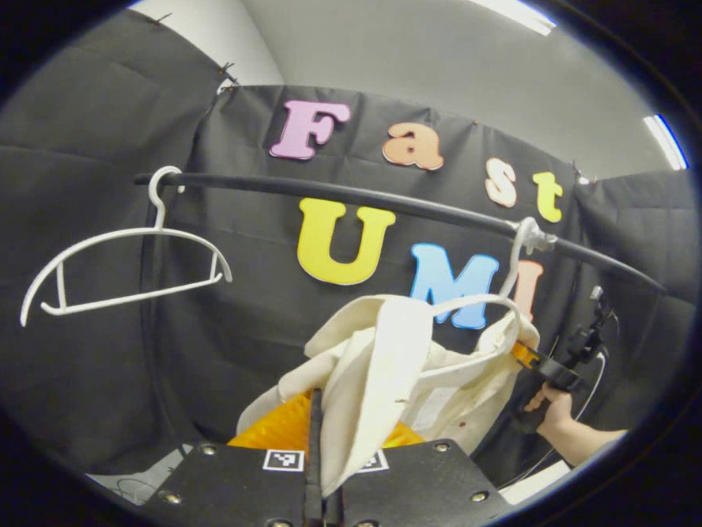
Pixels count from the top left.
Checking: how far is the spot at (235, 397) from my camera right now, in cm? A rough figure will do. 81
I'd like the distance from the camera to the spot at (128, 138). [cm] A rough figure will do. 51
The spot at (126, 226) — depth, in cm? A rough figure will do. 62
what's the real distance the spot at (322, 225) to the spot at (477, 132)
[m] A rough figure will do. 0.91
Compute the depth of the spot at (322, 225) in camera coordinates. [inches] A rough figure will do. 34
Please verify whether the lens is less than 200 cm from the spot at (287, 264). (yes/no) yes
